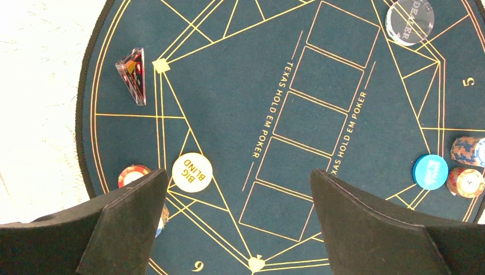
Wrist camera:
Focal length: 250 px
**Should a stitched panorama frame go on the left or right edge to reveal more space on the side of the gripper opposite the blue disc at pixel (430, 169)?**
left

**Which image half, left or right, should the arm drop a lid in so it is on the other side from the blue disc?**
left

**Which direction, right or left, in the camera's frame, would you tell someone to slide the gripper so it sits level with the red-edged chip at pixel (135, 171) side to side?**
left

